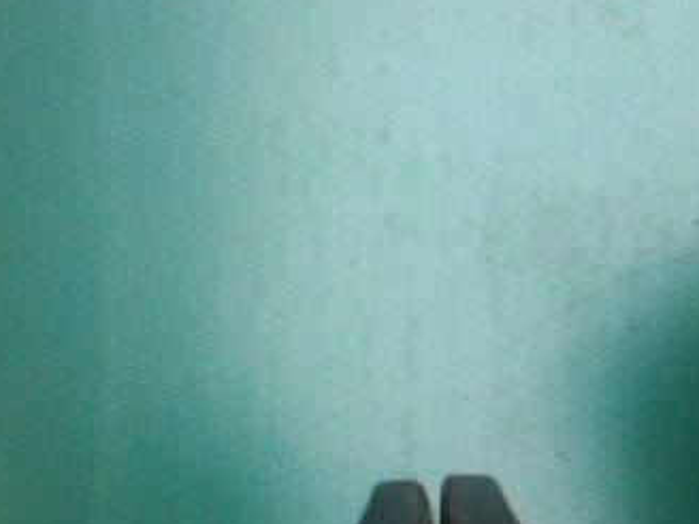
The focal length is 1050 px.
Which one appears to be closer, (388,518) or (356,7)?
(388,518)

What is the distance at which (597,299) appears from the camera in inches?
9.95

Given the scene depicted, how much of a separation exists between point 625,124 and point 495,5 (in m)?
0.04

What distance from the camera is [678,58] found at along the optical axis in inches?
10.47

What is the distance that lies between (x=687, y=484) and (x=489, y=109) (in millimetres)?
103

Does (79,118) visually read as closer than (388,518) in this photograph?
No

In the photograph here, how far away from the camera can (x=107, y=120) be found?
0.24 m

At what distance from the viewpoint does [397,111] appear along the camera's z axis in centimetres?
25.3

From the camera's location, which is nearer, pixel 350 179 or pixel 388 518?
pixel 388 518

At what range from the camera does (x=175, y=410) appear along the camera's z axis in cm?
23.6

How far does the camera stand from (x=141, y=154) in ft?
0.80

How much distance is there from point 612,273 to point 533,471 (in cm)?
5.2

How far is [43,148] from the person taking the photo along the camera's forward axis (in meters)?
0.24

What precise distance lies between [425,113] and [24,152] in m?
0.09

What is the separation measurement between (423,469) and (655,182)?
0.304 ft

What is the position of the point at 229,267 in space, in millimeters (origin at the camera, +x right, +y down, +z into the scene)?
(-27, 1, 242)

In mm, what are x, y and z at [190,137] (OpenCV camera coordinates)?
(-36, -29, 246)

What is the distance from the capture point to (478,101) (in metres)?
0.26

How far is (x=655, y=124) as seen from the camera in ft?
0.86

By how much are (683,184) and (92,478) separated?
6.17 inches

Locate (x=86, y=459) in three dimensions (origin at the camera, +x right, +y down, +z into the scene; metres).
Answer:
(-0.056, 0.043, 0.232)
